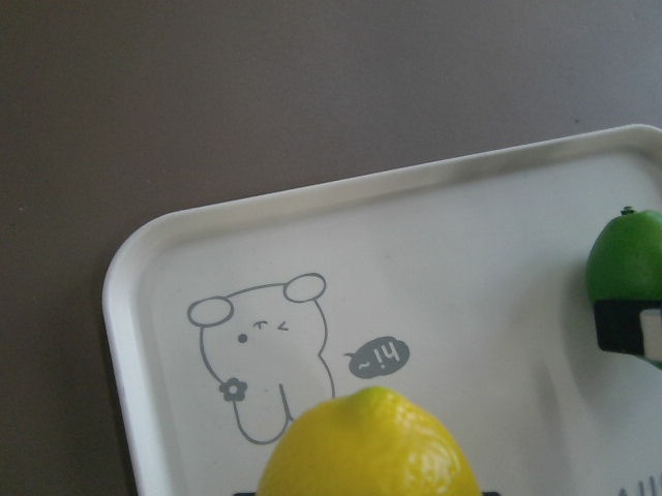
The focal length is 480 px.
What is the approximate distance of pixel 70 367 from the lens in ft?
0.617

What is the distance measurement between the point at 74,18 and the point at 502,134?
0.219 metres

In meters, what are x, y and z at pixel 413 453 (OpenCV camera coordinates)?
(0.023, 0.056, 0.133)

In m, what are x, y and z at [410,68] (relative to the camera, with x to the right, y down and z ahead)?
(0.042, -0.097, 0.255)

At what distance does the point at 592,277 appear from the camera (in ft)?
0.737

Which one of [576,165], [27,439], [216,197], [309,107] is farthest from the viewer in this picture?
[576,165]

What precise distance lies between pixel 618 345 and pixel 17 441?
0.808 ft

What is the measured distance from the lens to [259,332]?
205 millimetres

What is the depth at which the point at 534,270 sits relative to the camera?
240 mm

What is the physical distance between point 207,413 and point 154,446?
0.022 m

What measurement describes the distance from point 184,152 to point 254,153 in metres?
0.032

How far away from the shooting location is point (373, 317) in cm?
21.7

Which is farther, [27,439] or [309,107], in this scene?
[309,107]

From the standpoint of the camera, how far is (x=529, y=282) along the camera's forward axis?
23.7 cm

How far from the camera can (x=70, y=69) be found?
0.217 m

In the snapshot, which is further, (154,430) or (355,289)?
(355,289)

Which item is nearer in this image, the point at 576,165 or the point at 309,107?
the point at 309,107

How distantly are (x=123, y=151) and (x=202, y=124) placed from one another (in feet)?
0.121

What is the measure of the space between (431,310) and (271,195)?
90 millimetres

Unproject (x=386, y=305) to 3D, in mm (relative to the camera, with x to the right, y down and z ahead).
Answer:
(25, 25, 220)

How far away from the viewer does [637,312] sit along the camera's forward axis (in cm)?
20.2

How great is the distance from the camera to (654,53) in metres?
0.296

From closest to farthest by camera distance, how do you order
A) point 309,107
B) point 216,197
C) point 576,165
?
1. point 216,197
2. point 309,107
3. point 576,165
